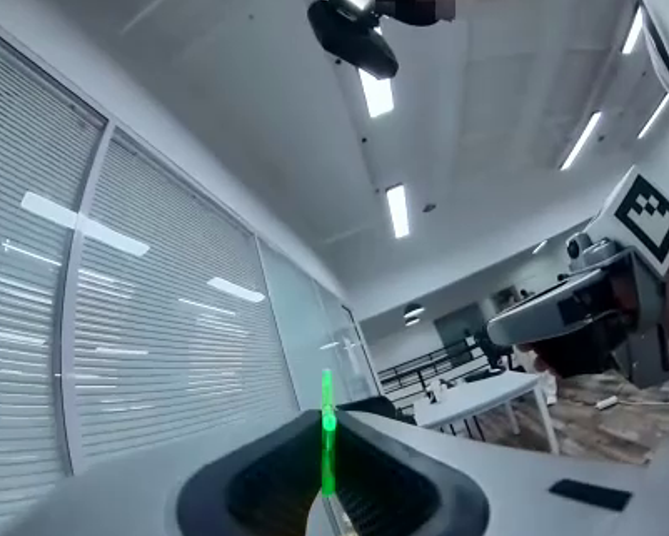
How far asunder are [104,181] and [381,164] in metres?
3.231

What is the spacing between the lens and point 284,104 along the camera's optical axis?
2.225 m

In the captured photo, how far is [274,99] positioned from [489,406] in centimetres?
318.5

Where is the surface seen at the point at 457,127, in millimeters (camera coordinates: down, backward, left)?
(-1968, -3133, -1717)

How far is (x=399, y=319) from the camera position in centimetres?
507.9

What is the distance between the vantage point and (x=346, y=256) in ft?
15.747

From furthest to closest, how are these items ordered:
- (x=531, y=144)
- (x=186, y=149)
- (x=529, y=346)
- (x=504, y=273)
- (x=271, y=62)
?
(x=504, y=273) → (x=531, y=144) → (x=271, y=62) → (x=186, y=149) → (x=529, y=346)

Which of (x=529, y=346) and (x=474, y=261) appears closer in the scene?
(x=529, y=346)

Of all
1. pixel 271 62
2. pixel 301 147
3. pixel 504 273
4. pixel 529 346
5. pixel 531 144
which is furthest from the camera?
pixel 504 273

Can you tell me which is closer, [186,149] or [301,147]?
[186,149]

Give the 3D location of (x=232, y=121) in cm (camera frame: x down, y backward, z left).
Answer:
(-143.7, -216.6, 96.1)

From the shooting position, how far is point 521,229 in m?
4.133

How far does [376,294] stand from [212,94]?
385.4cm

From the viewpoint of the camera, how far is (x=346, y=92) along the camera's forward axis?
236.0 centimetres

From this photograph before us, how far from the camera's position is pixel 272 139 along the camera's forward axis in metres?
2.502

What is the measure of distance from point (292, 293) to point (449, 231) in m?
3.609

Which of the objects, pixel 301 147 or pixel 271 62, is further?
pixel 301 147

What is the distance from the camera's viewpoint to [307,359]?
1667 mm

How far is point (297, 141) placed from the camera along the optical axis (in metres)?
2.624

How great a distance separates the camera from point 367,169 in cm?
331.5

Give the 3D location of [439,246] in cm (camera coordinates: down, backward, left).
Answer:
(-41.4, -446.6, -192.5)

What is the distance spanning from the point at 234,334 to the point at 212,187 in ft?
2.949

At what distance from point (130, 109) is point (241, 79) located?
1.371 metres
